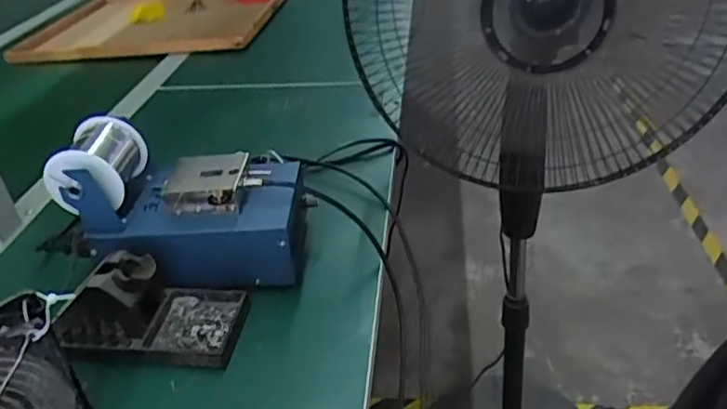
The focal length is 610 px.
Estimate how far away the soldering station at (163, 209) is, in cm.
56.4
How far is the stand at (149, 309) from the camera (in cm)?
50.2
